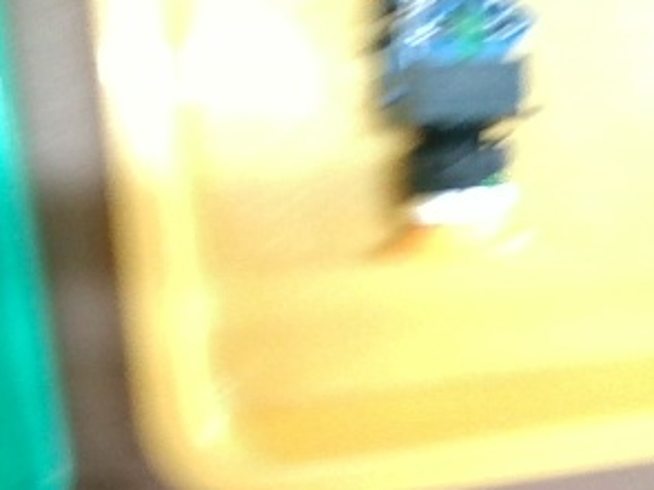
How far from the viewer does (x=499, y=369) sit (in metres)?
0.290

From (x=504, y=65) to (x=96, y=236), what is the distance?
12.1 cm

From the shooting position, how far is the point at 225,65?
0.251 meters

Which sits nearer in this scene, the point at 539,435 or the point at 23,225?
the point at 23,225

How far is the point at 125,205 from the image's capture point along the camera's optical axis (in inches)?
8.95

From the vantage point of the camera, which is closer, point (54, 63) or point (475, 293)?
point (54, 63)

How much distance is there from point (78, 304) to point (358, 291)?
0.282ft

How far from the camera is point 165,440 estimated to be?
0.235 metres

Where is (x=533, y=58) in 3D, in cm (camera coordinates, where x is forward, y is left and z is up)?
(28.0, -6.0, 5.5)

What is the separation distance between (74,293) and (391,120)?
4.22 inches

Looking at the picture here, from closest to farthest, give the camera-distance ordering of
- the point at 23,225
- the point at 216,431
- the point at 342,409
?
the point at 23,225 → the point at 216,431 → the point at 342,409

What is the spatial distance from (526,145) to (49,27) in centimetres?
14.7

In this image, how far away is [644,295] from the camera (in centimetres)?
30.2

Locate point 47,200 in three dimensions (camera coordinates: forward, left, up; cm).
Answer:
(23.9, 8.0, 1.3)

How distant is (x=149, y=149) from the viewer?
230mm

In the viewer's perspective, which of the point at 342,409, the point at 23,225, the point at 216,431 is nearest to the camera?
the point at 23,225

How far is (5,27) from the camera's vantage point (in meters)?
0.231

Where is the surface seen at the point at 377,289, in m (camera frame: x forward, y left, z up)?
(0.274, -0.015, -0.014)

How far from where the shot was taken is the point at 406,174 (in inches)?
10.08

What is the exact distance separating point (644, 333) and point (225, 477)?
0.498 ft

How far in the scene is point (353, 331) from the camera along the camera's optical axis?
10.75 inches

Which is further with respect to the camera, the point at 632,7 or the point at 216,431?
the point at 632,7

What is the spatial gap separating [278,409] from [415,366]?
4.7 centimetres
